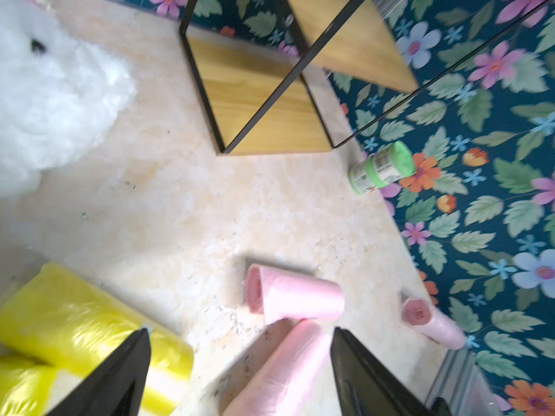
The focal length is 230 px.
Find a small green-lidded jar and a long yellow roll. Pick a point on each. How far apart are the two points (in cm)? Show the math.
Small green-lidded jar: at (389, 165), depth ≈ 45.4 cm
Long yellow roll: at (60, 321), depth ≈ 15.5 cm
Gap in the image plane ≈ 43.1 cm
Depth gap = 45.4 − 15.5 = 29.9 cm
Straight-line distance = √(gap in the image plane² + depth gap²) = √(43.1² + 29.9²) = 52.5 cm
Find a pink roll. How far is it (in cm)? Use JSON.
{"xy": [285, 293], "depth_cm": 26.7}
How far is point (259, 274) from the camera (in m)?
0.267
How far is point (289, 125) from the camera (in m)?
0.447
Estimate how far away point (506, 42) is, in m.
0.444
